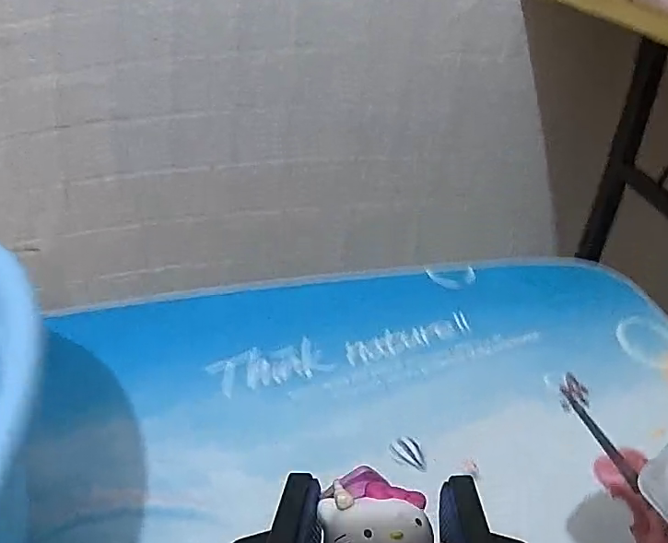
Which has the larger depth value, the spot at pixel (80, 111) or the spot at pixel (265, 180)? the spot at pixel (265, 180)
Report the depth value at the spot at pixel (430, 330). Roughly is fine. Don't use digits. thirty-three centimetres
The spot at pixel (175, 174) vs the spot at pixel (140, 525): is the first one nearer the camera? no
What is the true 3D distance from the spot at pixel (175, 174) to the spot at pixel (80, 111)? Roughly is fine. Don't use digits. sixteen centimetres
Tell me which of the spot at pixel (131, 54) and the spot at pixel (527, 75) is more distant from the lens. the spot at pixel (527, 75)
